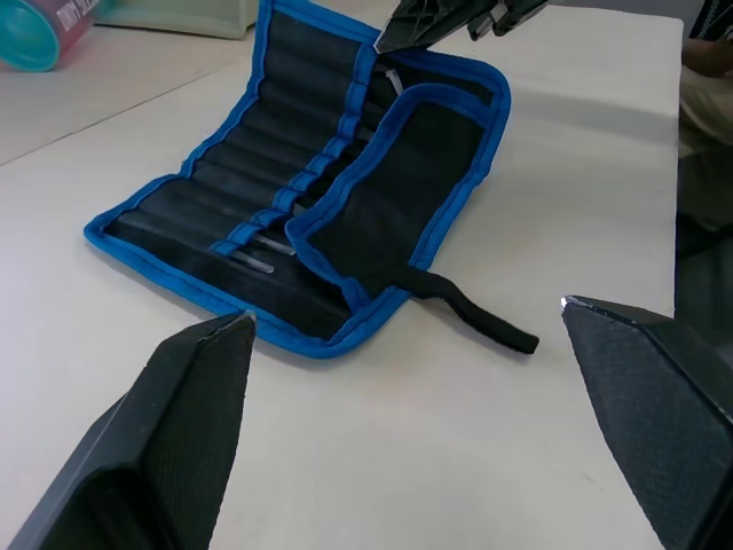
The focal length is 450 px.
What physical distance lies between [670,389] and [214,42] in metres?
0.505

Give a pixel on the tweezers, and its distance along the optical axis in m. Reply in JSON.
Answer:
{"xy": [266, 243], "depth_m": 0.217}

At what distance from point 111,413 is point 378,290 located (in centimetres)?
14.7

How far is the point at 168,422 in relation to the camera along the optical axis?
2.41 inches

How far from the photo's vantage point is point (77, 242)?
21.2cm

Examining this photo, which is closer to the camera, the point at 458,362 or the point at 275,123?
the point at 458,362

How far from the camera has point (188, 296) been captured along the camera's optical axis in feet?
0.641

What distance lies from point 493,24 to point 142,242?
0.235m

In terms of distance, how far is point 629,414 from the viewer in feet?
0.247

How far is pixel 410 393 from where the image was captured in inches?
6.52

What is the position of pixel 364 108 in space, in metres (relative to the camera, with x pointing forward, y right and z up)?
(0.280, -0.001, 0.102)

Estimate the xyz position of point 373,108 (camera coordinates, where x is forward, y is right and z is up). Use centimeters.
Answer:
(27.9, 0.5, 10.2)

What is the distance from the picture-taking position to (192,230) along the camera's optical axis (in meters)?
0.223

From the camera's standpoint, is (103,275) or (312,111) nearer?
(103,275)

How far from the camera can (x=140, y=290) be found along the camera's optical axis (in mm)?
196

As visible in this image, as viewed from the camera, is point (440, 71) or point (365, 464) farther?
point (440, 71)

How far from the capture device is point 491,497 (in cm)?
13.8

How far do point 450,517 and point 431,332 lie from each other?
0.072 meters
